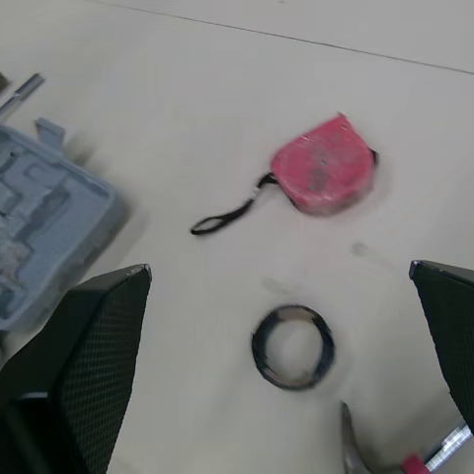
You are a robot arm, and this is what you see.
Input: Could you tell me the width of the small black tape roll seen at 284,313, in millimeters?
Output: 43 millimeters
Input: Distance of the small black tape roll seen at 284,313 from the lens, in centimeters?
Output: 21.3 centimeters
